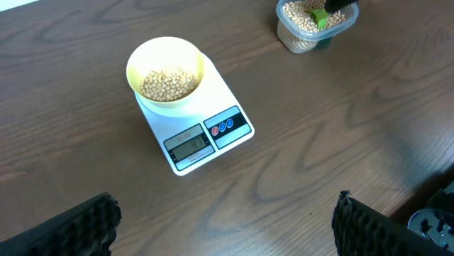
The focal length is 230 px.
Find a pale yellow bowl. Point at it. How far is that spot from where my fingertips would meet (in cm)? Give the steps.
Where the fingertips would meet: pixel (226, 210), depth ≈ 9.5 cm
Pale yellow bowl: pixel (167, 52), depth ≈ 38.2 cm
Forward = object depth - fingertip depth = 38.2 - 9.5 = 28.7 cm
Right of the fingertips ≈ -10.0 cm
Down from the fingertips ≈ -16.0 cm
Total distance = √(forward² + right² + down²) = √(28.7² + (-10.0)² + (-16.0)²) = 34.3 cm
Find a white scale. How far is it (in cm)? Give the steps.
Pixel: (199, 129)
Opposite edges: (156, 137), (232, 93)
Apparent size = √((232 - 156)² + (137 - 93)²) = 88 px
Real size ≈ 14.8 cm
Depth = focal length × real size / apparent size = 230 × 14.8 / 88 = 38.7 cm
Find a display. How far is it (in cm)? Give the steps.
Pixel: (196, 144)
Opposite edges: (174, 155), (203, 140)
Apparent size = √((203 - 174)² + (155 - 140)²) = 33 px
Real size ≈ 5.1 cm
Depth = focal length × real size / apparent size = 230 × 5.1 / 33 = 35.5 cm
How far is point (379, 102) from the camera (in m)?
0.462
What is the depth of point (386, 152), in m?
0.421
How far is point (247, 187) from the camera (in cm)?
37.3
